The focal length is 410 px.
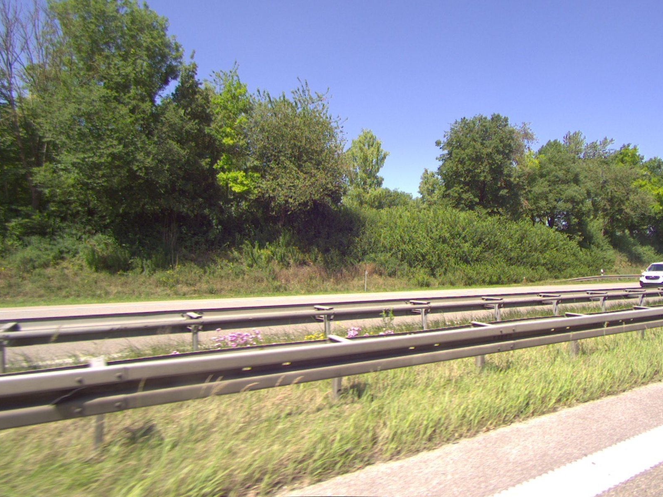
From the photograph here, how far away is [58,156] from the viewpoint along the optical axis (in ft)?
79.0

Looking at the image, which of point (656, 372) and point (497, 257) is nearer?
point (656, 372)

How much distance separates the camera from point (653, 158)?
192 ft

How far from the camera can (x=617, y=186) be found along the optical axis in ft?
172

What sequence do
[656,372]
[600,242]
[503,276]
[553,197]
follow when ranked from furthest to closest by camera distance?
[600,242]
[553,197]
[503,276]
[656,372]

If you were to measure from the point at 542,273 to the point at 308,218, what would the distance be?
24.6 metres

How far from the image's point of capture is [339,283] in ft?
95.6

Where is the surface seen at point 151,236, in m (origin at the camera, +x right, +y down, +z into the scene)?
(-11.58, -0.74, 26.37)

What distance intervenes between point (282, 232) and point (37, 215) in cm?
1518

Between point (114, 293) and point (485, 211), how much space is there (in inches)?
1422

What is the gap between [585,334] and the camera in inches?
214

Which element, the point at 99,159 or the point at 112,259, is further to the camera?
the point at 112,259

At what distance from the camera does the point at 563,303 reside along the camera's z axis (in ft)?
35.1

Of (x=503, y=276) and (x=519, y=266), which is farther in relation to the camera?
(x=519, y=266)

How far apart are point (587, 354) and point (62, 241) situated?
26108 millimetres

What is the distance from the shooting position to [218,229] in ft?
95.8

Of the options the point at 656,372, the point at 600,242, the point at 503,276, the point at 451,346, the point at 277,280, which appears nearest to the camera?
the point at 451,346

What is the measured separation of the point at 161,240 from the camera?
88.3 ft

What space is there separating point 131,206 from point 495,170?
3496cm

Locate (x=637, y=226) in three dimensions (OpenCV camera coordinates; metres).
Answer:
(44.81, -3.13, 59.39)

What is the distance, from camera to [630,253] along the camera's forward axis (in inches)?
2198

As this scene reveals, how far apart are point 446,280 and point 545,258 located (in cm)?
1469

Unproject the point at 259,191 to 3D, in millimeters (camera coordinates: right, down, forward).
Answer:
(-6001, -4537, 33982)
